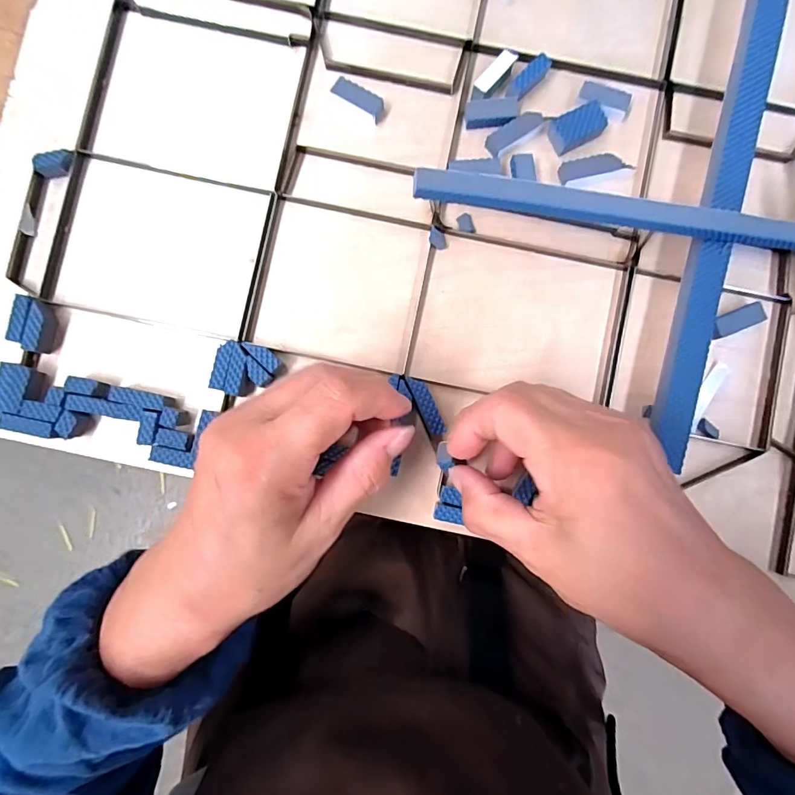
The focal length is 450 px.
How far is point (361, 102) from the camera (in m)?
0.26
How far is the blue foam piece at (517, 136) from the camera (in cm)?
25.7
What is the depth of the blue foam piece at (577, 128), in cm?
25.6
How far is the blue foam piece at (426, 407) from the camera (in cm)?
24.7
